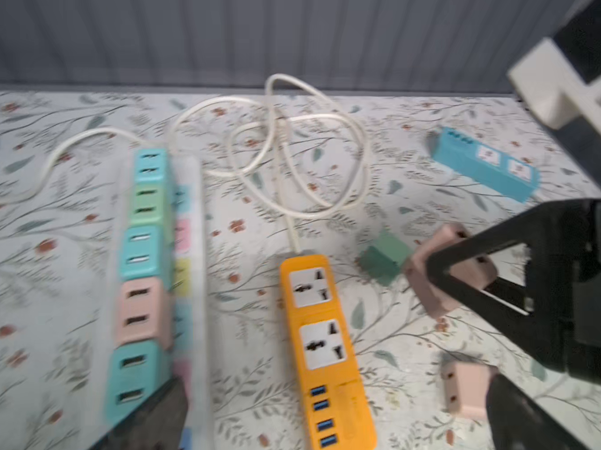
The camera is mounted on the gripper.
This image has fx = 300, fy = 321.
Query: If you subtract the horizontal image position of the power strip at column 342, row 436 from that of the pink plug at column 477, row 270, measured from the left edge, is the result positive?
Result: yes
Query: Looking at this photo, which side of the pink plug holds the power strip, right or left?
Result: left
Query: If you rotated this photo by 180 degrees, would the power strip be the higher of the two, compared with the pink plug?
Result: yes
